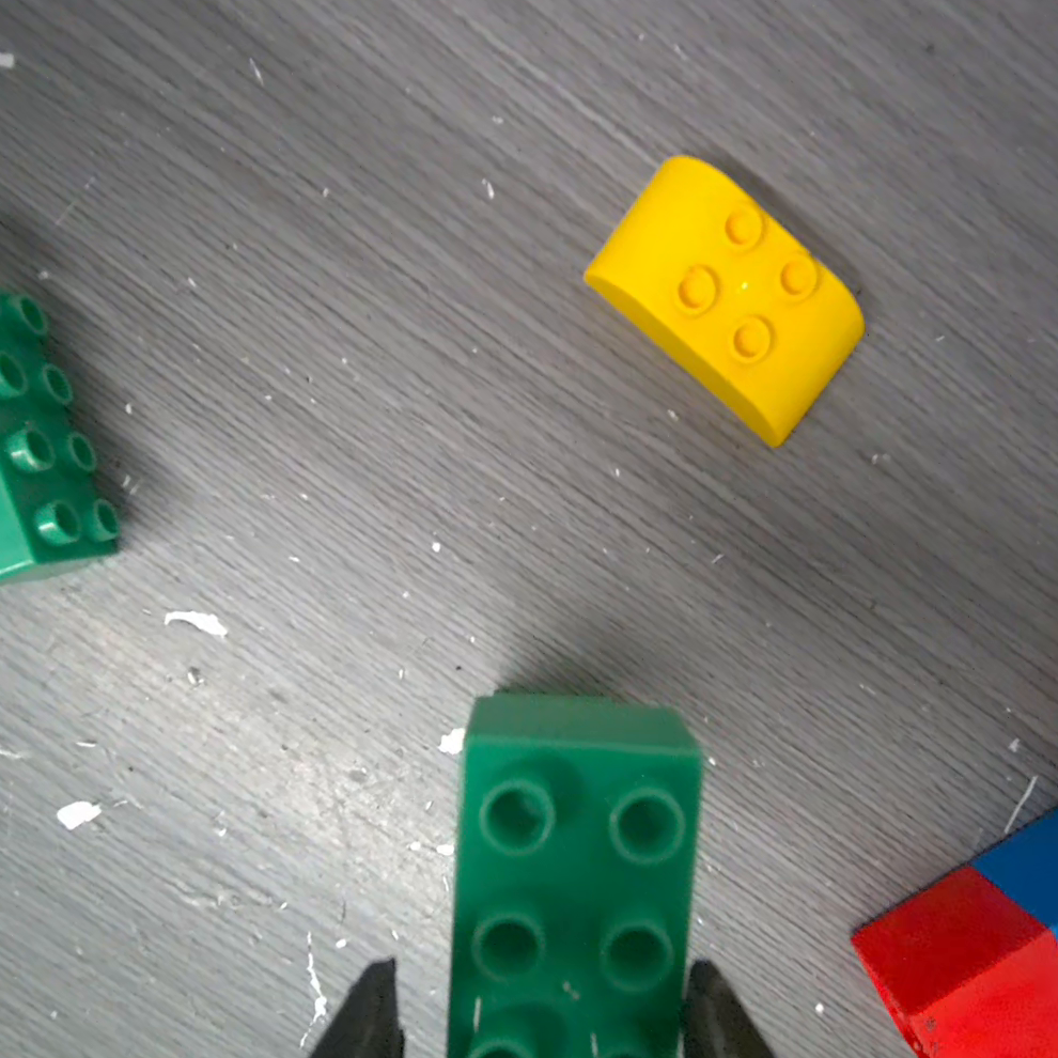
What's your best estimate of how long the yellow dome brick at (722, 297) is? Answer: It's 5.9 cm long.
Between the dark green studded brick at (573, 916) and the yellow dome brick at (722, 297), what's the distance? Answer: Around 12.6 cm, point to point.
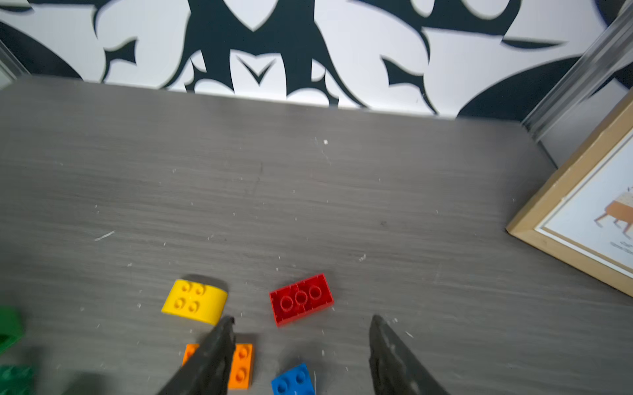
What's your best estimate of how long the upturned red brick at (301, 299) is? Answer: It's 6.2 cm long.
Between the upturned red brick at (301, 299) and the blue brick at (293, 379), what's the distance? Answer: Around 6.3 cm, point to point.
